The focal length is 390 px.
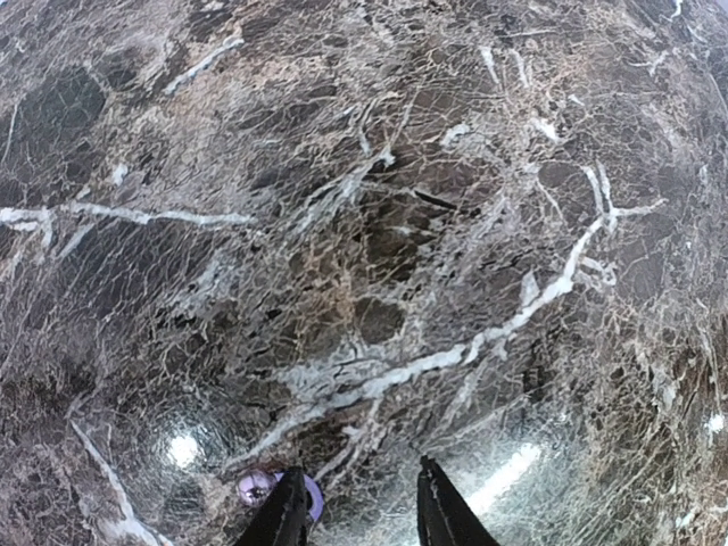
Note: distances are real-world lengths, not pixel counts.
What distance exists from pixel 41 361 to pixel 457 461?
0.165 m

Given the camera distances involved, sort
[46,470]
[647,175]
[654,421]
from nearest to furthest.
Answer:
[46,470] < [654,421] < [647,175]

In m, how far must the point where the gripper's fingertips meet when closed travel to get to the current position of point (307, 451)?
0.036

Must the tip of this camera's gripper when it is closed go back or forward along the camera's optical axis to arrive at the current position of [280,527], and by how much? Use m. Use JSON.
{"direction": "back", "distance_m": 0.029}

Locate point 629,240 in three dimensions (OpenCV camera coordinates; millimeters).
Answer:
(125, -15, 147)

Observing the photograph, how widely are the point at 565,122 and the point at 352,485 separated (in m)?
0.178

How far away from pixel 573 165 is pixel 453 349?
9.9cm

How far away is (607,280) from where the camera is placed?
0.142 m

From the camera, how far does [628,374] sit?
13.6 centimetres

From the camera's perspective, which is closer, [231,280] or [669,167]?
[231,280]

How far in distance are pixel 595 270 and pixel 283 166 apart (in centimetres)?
13.3

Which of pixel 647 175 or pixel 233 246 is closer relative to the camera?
pixel 233 246

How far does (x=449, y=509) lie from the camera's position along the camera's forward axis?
0.223ft

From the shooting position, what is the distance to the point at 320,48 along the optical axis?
0.493ft

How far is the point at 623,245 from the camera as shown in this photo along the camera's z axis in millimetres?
146

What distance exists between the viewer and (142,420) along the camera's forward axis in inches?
4.70

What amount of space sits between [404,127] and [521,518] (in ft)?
0.530

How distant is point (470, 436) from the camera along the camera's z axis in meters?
0.128

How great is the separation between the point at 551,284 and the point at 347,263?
0.080 meters

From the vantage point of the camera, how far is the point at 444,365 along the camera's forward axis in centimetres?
13.1

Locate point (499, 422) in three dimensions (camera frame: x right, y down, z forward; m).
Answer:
(0.053, 0.054, 0.129)

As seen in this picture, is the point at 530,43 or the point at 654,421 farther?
the point at 530,43

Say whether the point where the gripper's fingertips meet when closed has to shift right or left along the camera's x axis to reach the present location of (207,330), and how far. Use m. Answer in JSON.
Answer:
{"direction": "left", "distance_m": 0.053}

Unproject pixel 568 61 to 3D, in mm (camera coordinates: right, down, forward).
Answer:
(112, -111, 162)

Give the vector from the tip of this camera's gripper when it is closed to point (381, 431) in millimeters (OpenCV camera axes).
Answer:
(7, 0, 33)

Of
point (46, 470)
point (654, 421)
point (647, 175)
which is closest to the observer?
point (46, 470)

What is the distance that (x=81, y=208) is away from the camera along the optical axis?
0.427 ft
